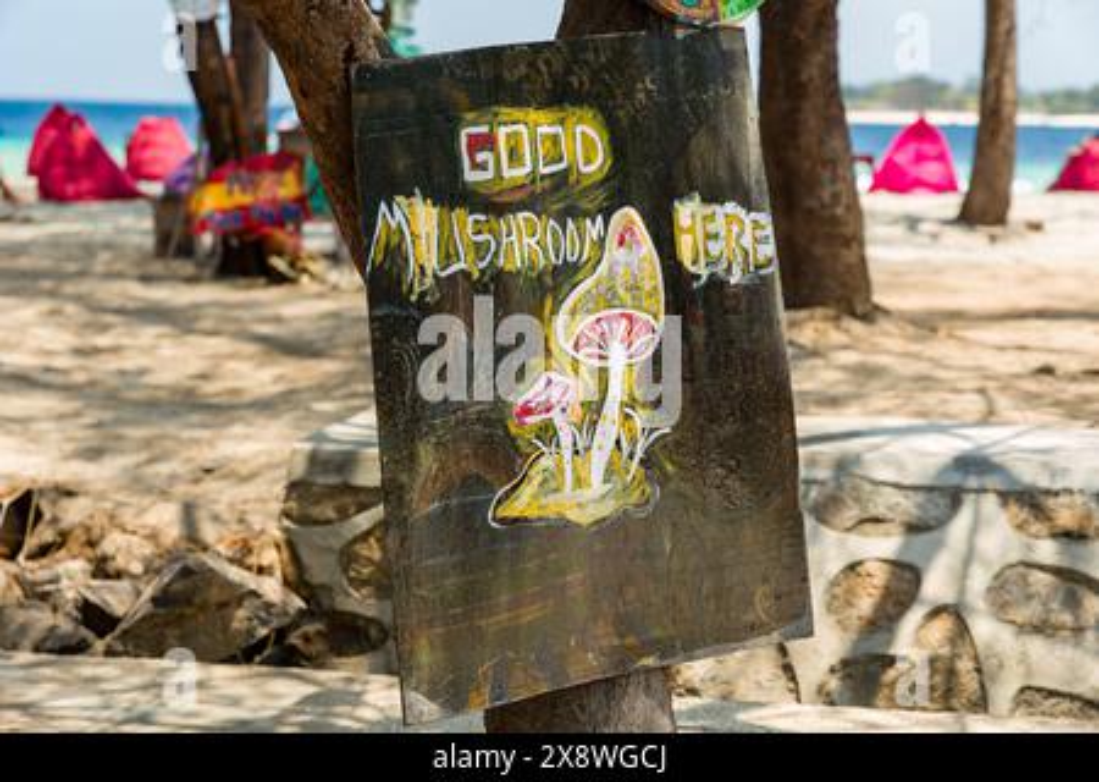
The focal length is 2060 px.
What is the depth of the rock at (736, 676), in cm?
603.1
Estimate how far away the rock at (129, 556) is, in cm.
758.2
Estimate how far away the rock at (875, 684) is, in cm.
587.5
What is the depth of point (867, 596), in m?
5.891
